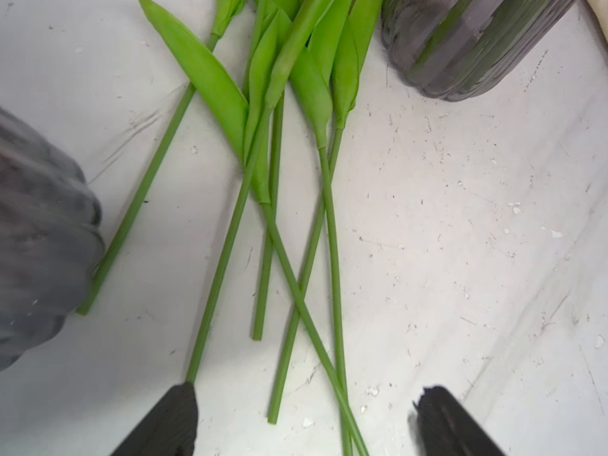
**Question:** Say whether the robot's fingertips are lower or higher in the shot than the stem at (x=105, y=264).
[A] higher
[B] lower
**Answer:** B

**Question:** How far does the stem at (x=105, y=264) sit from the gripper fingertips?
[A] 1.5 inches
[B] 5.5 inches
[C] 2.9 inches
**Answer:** B

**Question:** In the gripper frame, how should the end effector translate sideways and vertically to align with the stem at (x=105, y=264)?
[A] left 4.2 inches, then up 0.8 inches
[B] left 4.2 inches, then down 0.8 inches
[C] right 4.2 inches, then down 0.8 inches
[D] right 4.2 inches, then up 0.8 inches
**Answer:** B

